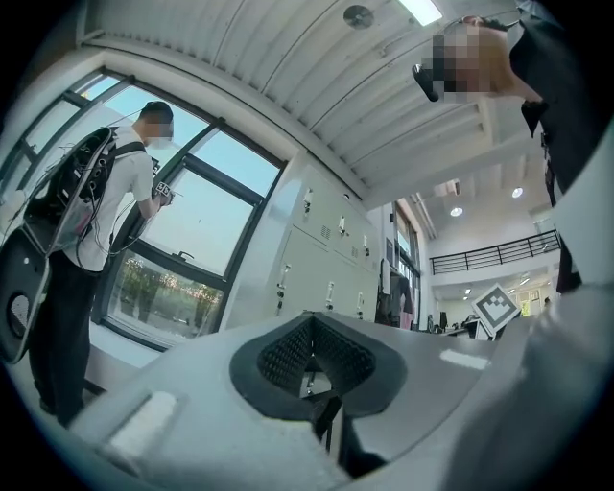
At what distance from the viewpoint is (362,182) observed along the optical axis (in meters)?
2.066

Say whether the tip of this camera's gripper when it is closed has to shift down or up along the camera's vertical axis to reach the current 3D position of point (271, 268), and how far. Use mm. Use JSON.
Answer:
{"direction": "down", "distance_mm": 58}

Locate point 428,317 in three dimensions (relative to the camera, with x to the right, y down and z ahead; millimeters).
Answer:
(4512, 2969, 4243)

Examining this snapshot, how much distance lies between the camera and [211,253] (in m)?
1.021

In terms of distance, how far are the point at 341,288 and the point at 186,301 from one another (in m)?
1.106

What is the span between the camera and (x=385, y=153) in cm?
155.7

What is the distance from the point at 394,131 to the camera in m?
1.266

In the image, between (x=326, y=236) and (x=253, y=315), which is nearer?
(x=253, y=315)

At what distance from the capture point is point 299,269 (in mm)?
632

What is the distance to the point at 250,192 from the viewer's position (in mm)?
1294

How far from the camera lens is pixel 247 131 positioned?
4.390 feet

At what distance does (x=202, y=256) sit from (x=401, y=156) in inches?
93.60

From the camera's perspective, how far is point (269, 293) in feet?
1.704

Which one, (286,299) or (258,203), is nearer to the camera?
(286,299)

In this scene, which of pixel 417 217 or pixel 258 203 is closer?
pixel 258 203

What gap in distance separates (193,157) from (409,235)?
21.195ft

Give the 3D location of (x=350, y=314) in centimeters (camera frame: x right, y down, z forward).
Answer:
(24.2, 44.3, 79.9)

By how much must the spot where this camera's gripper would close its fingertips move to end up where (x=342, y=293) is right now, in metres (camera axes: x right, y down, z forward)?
(0.171, 0.249, 0.670)

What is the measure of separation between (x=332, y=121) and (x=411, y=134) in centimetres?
91.2

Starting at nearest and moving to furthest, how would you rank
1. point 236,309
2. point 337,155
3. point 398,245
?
point 236,309
point 337,155
point 398,245

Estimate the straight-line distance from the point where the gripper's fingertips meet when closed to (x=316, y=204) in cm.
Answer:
72.2

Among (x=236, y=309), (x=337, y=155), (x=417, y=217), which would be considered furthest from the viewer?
(x=417, y=217)

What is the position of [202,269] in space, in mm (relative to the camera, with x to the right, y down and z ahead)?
(-819, 226, 950)

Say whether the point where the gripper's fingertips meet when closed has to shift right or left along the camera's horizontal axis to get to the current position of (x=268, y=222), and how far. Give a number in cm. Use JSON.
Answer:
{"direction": "left", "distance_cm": 28.9}

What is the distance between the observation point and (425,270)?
4.847 metres

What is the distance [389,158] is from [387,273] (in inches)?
58.63

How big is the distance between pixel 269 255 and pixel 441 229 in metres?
8.166
